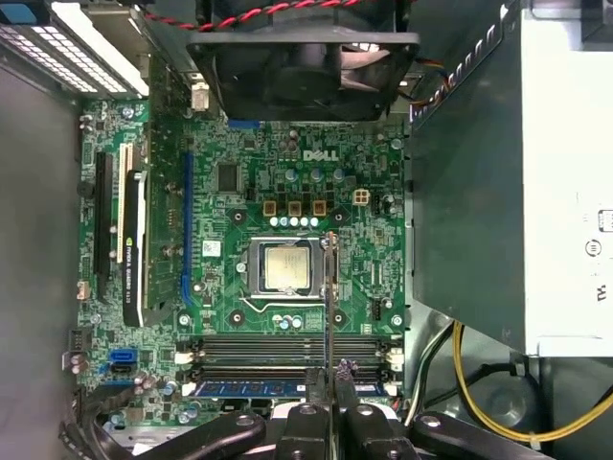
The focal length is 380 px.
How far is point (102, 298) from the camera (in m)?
0.275
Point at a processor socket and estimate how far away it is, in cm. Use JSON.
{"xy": [285, 265], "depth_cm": 27.8}
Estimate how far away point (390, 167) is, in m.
0.286
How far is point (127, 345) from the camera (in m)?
0.280
